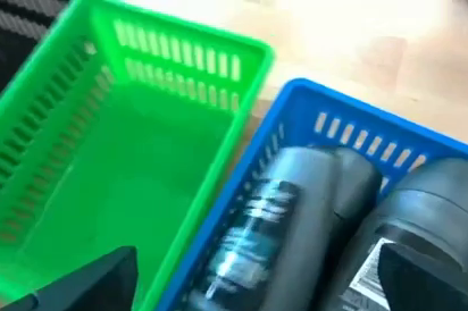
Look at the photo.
The blue tray located at (316, 117) lies to the gripper's right.
To be level with the grey bottle located at (434, 215), the gripper must still advance 1.2 in.
In the plane at right angles to the fingers, the tool must move to align with the grey bottle located at (434, 215) by 2.5 in right and 0.2 in up.
To be level with the blue tray located at (316, 117), the gripper must still advance 3.4 in.
The up/down offset of the blue tray located at (316, 117) from the tool axis, in the gripper's own frame, is 1.3 in up.
